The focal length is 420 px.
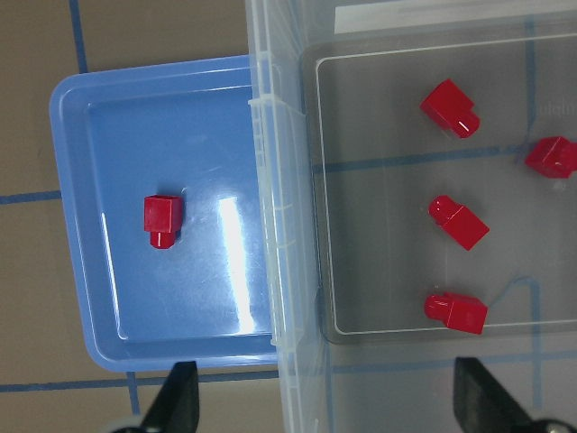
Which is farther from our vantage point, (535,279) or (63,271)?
(63,271)

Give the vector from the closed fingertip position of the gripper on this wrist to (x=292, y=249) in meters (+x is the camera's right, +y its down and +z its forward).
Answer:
(-0.012, -0.033, 0.160)

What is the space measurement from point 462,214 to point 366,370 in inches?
8.31

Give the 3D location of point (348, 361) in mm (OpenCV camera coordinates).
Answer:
(66, 170, 488)

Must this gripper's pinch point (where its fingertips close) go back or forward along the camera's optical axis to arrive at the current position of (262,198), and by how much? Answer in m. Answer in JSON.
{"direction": "forward", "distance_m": 0.148}

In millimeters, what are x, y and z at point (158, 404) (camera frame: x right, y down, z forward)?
(-38, 53, 116)

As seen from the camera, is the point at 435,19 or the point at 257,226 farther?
the point at 257,226

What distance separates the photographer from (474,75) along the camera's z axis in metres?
0.434

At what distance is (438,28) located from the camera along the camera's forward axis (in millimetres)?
425

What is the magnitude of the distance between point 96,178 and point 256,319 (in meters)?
0.250

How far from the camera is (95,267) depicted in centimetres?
48.5

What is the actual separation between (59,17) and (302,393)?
0.471 meters

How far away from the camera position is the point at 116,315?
505 millimetres

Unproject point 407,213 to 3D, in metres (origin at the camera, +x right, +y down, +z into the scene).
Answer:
(0.126, -0.003, 0.460)

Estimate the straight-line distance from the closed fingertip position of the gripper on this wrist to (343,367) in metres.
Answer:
0.354

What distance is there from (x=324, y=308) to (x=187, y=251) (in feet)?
0.564

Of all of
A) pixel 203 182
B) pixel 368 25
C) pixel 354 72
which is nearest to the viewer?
pixel 368 25

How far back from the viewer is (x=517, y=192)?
0.447 meters

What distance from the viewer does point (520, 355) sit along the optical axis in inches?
18.56

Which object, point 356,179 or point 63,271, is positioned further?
point 63,271

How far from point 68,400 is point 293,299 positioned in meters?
0.396

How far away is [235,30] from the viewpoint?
1.485ft

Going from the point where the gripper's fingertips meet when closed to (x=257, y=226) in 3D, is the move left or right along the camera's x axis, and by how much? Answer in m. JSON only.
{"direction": "left", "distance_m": 0.052}

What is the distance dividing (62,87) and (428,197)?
414 millimetres

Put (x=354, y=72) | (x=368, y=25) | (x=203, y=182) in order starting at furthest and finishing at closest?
(x=203, y=182) → (x=354, y=72) → (x=368, y=25)

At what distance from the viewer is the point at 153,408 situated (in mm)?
114

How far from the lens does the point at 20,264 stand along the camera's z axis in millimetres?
507
